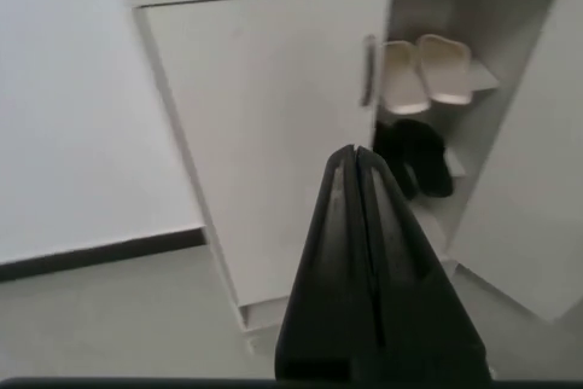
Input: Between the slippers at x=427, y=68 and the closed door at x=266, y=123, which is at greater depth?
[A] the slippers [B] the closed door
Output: A
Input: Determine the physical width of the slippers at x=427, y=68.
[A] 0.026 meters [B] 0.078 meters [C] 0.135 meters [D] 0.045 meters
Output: B
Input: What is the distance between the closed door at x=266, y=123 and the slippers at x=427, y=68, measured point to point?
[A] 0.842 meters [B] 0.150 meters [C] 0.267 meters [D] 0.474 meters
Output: C
